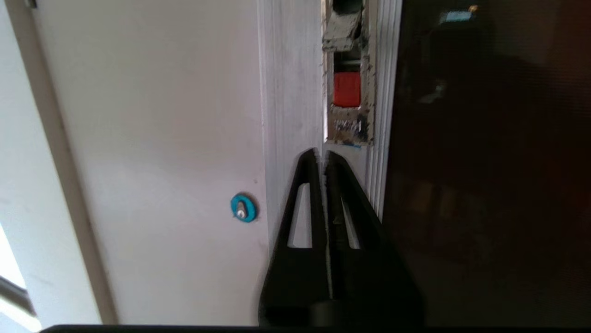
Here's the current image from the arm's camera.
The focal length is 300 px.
The estimated depth of point (158, 228) from the camera is 60 cm.
The z-distance from the camera to point (34, 101) is 62 cm.
As the crow flies, point (203, 173) to point (38, 217) is 57 cm.
Depth comparison of point (203, 173) and point (62, 135): the farther is point (62, 135).
Point (106, 31) has a depth from the camera of 51 cm.
From the lens, point (38, 217) is about 75 cm away.
From the viewpoint of this photo, point (118, 294) is 75 cm away.
The real-world distance between point (106, 31) and point (34, 101) is approximately 26 cm.
